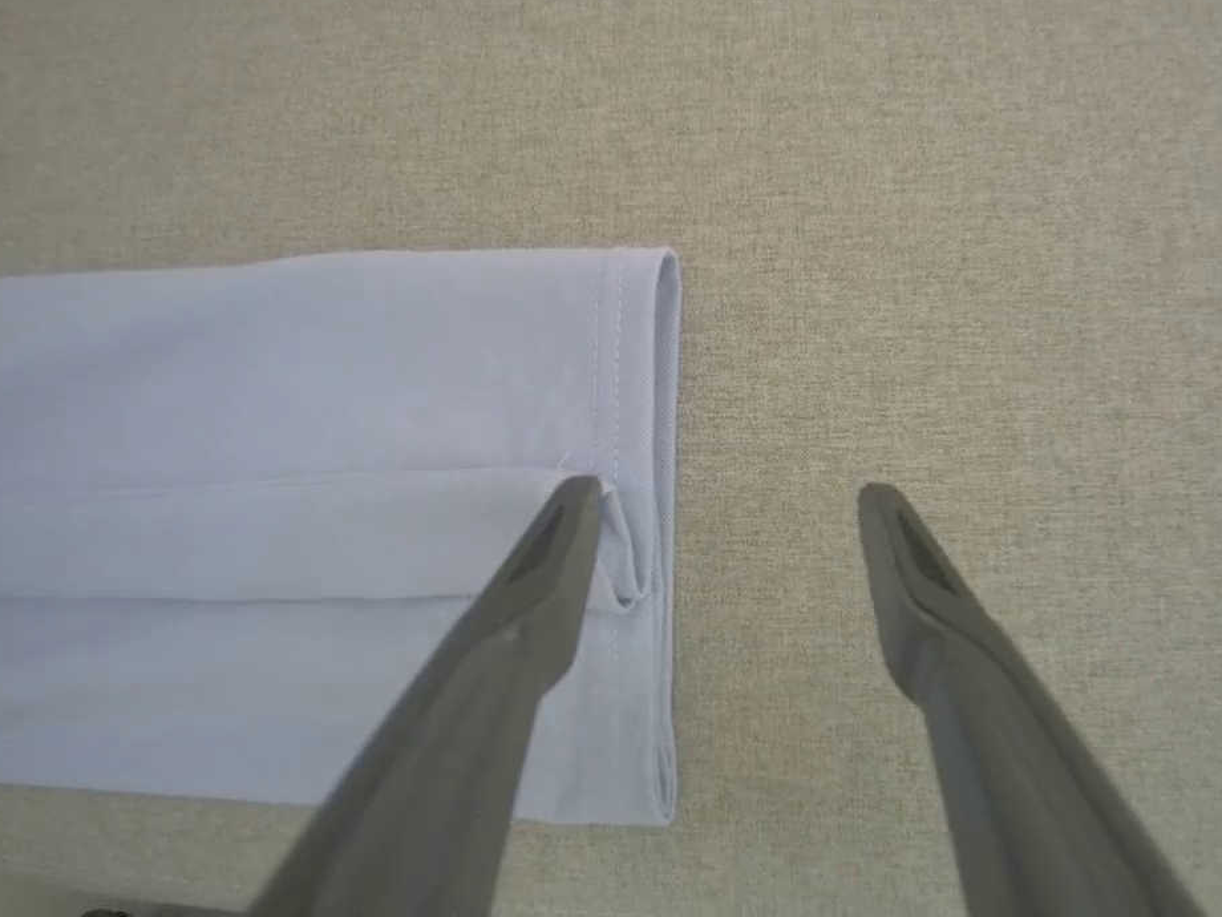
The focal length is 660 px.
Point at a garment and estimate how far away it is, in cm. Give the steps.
Position in the image: (210, 469)
Endpoints: (266, 263), (266, 800)
Apparent span = 800 − 263 = 537 px
True span ≈ 15.3 cm
Depth = focal length × true span / apparent span = 660 × 15.3 / 537 = 18.8 cm
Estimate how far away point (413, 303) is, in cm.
17.9
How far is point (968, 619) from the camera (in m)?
0.08
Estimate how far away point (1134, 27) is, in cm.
19.6
